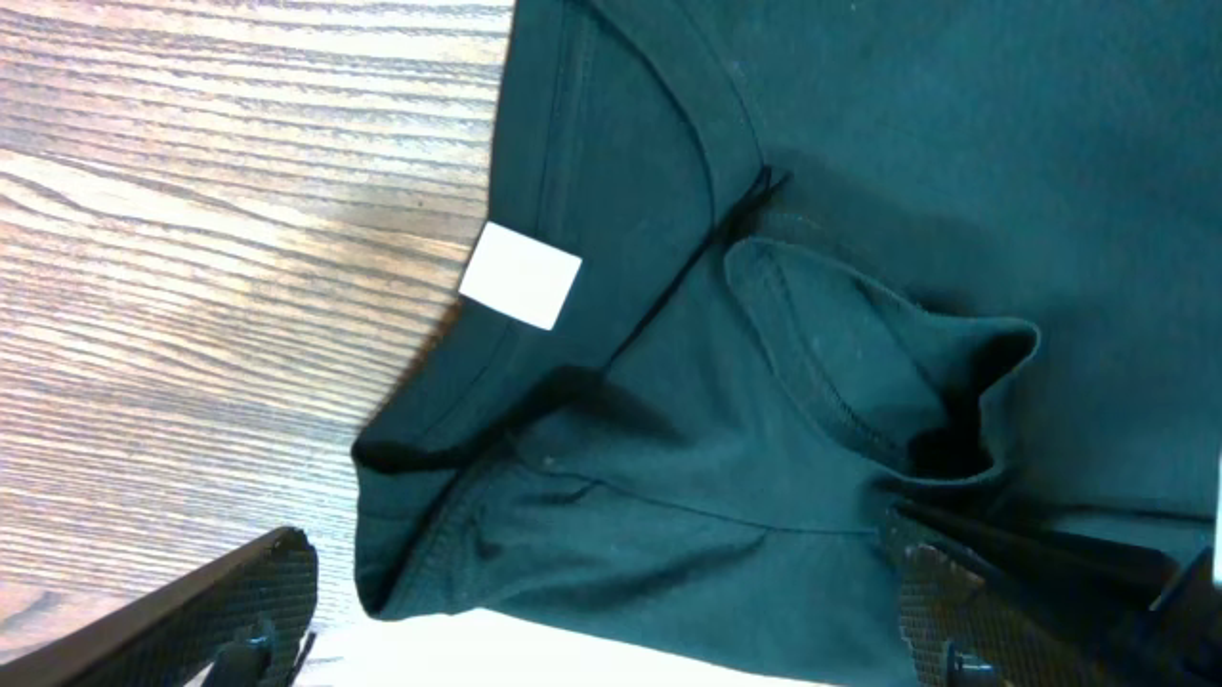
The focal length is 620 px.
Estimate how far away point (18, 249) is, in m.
0.200
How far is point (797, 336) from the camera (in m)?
0.231
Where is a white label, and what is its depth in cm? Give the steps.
Location: (520, 275)
Edges: (472, 257), (566, 296)
Apparent size = √((566 − 472)² + (296 − 257)²) = 102 px
Actual size ≈ 3.5 cm
Depth = focal length × actual size / apparent size = 620 × 3.5 / 102 = 21.3 cm
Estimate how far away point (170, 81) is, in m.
0.191
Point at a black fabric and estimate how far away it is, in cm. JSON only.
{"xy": [930, 334], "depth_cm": 23.7}
